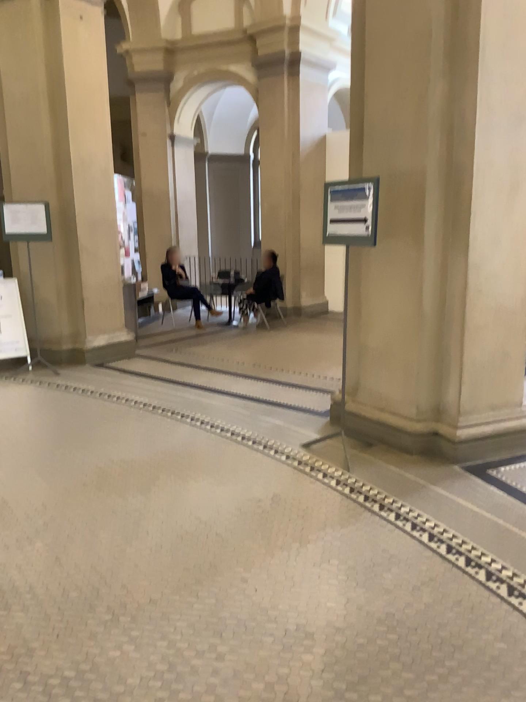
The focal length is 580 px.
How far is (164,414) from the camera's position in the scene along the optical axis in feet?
15.9

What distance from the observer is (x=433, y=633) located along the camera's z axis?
2.22 metres

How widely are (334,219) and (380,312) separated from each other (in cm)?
91

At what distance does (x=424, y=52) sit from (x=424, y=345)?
184cm

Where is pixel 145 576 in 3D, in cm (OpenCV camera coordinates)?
(-53, 101, 260)

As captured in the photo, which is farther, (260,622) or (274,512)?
(274,512)

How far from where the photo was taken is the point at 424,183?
373 centimetres

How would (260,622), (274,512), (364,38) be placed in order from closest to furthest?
(260,622) → (274,512) → (364,38)

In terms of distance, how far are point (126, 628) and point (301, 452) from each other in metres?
1.95

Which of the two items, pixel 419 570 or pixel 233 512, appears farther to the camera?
pixel 233 512

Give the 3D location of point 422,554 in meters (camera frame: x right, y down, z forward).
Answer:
(0.75, 0.97, 2.75)

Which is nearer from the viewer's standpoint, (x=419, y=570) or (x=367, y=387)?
(x=419, y=570)

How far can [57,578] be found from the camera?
2.59 metres

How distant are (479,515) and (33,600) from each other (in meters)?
2.21

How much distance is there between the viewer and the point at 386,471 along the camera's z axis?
3.68m

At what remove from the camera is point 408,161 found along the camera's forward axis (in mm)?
3768

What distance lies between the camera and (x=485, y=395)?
3904 millimetres

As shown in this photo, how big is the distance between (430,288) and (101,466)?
2459mm

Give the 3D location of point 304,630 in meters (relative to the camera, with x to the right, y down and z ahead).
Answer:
(0.15, 1.09, 2.25)

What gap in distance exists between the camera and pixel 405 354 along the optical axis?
4.02 m

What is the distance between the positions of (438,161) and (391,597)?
103 inches

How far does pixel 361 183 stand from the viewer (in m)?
3.59

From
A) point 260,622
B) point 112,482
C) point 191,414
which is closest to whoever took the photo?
point 260,622
